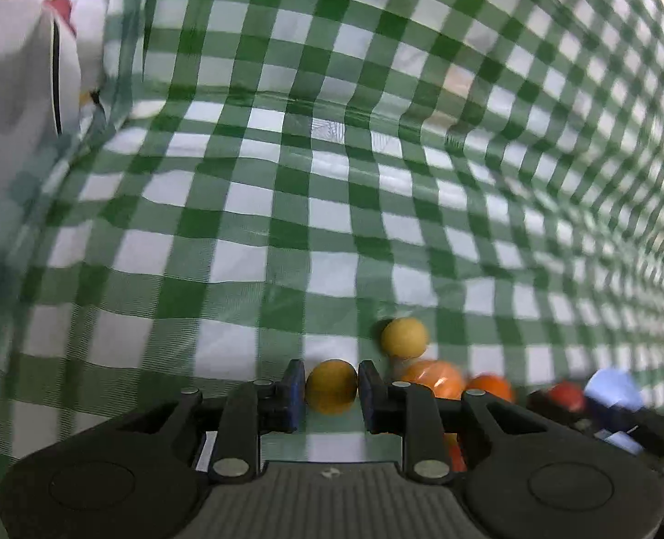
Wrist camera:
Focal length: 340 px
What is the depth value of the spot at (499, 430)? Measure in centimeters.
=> 6.8 cm.
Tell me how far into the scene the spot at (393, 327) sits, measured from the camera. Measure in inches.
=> 7.8 in.
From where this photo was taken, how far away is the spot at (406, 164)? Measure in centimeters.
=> 32.0 cm.
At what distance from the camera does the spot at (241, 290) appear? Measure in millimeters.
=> 193 mm.
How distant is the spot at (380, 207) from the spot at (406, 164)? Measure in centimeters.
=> 7.5 cm.
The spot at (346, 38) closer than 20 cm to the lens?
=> No.
